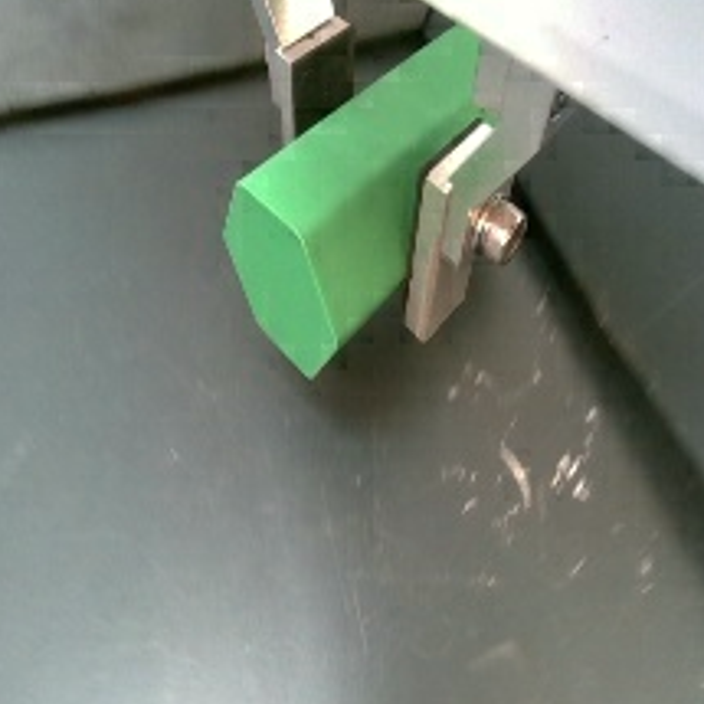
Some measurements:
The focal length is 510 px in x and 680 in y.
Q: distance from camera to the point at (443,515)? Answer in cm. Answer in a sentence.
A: The z-distance from the camera to the point at (443,515) is 13.6 centimeters.
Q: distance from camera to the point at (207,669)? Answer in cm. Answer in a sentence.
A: The z-distance from the camera to the point at (207,669) is 11.6 centimeters.
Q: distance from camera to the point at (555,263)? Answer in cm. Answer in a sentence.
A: The z-distance from the camera to the point at (555,263) is 18.2 centimeters.
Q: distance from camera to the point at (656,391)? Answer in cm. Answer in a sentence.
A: The z-distance from the camera to the point at (656,391) is 14.4 centimeters.
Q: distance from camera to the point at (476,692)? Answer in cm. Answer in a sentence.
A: The z-distance from the camera to the point at (476,692) is 11.5 centimeters.
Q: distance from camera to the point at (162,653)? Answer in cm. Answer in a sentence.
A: The z-distance from the camera to the point at (162,653) is 11.7 centimeters.
